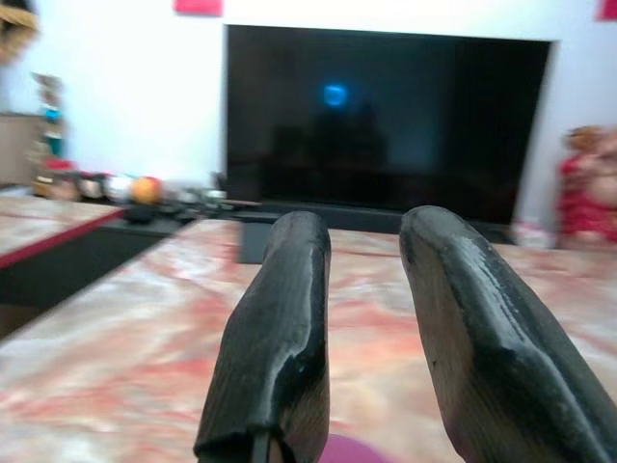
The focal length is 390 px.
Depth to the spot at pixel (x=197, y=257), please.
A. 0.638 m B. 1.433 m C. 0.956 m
A. 0.638 m
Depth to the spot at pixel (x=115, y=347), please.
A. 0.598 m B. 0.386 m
B. 0.386 m
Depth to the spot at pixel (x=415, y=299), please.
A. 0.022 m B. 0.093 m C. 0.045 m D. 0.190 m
B. 0.093 m
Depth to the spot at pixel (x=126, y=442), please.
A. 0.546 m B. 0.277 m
B. 0.277 m
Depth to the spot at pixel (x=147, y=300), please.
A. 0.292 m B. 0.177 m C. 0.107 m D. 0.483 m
D. 0.483 m
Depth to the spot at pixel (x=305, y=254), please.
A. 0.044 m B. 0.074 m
B. 0.074 m
